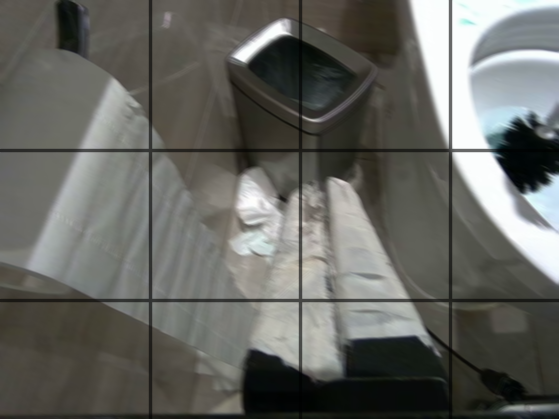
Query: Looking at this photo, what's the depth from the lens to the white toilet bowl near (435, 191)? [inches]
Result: I'd say 17.7 in.
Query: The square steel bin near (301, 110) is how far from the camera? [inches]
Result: It's roughly 23.7 in from the lens.
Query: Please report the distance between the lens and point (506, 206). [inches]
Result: That's 14.5 in.
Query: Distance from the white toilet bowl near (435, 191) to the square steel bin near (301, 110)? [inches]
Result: About 10.0 in, straight-line.
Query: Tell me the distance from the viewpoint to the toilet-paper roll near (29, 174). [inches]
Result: The camera is 6.4 in from the toilet-paper roll near (29, 174).
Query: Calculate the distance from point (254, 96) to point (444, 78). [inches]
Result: I'd say 11.9 in.
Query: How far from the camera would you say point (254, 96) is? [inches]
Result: Roughly 25.1 in from the viewpoint.
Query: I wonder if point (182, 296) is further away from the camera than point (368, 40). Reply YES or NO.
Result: NO
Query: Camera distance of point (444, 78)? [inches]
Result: 17.9 in.
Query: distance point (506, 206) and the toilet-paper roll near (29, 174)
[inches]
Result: Around 15.2 in.
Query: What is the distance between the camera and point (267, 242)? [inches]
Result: It's 32.2 in away.
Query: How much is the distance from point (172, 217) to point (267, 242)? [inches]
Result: It comes to 21.6 in.
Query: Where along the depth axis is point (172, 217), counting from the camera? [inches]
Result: Depth: 10.9 in.
